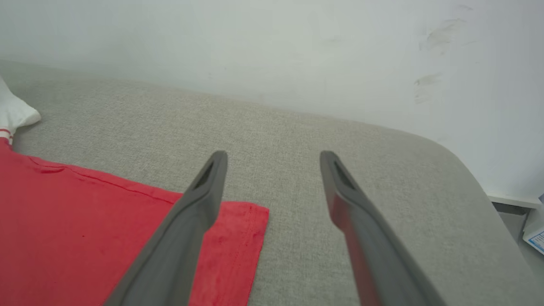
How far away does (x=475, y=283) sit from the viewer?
8.17 inches

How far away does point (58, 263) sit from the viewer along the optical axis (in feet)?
0.552

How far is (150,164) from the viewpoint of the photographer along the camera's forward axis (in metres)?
0.247

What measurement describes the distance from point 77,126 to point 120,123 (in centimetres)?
4.7

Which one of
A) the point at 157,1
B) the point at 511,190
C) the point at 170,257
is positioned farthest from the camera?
the point at 511,190

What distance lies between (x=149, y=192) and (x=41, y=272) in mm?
91

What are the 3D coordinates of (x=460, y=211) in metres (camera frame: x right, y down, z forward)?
(0.217, 0.068, 0.268)

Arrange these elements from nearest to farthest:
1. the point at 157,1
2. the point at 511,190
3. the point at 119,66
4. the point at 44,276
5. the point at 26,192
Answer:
the point at 44,276
the point at 26,192
the point at 157,1
the point at 119,66
the point at 511,190

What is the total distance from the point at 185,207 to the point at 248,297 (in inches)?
5.02

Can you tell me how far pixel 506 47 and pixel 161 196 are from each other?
25.08 inches

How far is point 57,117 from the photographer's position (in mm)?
285

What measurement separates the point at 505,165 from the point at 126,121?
0.860 meters

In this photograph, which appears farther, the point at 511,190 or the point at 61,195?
the point at 511,190

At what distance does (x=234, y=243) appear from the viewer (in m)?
0.194

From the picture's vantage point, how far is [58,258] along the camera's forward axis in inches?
6.72

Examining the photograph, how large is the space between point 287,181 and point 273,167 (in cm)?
2.5

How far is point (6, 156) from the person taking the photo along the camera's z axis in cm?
22.8

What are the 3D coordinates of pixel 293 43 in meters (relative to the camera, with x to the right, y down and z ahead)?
(0.044, -0.229, 0.480)

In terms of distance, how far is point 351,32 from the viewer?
452mm

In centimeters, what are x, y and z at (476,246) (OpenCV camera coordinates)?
(21.0, 9.6, 23.7)

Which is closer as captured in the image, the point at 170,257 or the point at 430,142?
the point at 170,257

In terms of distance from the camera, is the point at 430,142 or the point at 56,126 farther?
the point at 430,142

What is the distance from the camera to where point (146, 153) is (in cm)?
25.8
